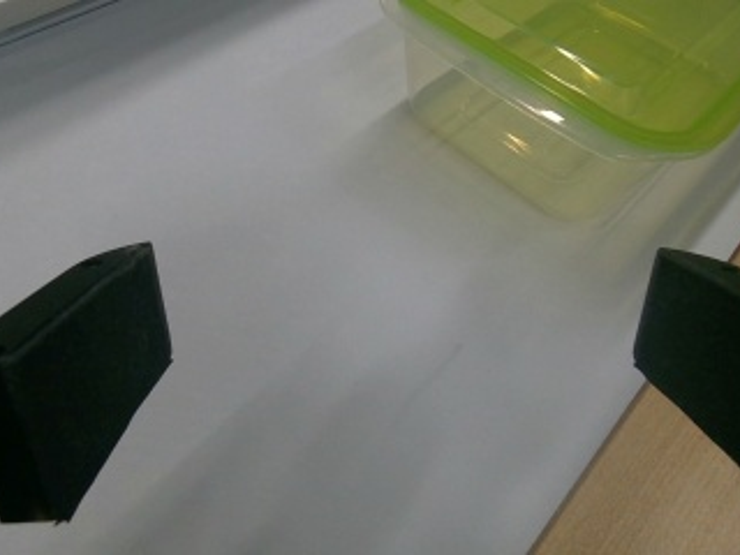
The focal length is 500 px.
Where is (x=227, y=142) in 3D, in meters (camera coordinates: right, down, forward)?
(-0.051, -0.049, 0.180)

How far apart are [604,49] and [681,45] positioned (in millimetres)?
40

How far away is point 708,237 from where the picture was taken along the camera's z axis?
0.584 feet

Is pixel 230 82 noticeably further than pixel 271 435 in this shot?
Yes

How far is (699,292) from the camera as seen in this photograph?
77 mm

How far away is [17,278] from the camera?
0.476 ft

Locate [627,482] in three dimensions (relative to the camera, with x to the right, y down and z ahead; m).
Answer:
(0.075, 0.060, 0.145)

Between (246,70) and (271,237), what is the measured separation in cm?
8.3

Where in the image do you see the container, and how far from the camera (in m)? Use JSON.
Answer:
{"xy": [618, 79], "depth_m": 0.218}

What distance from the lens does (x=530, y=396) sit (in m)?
0.141

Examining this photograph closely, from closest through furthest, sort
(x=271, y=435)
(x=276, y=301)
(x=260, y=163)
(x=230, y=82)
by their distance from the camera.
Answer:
(x=271, y=435) → (x=276, y=301) → (x=260, y=163) → (x=230, y=82)

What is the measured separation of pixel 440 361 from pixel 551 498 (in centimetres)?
4.4

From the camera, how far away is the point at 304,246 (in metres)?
0.160

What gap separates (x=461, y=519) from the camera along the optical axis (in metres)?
0.122

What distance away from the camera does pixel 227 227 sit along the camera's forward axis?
0.161 metres

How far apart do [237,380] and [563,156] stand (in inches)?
5.68

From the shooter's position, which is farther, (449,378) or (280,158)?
(280,158)

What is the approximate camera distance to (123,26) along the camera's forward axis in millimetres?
209
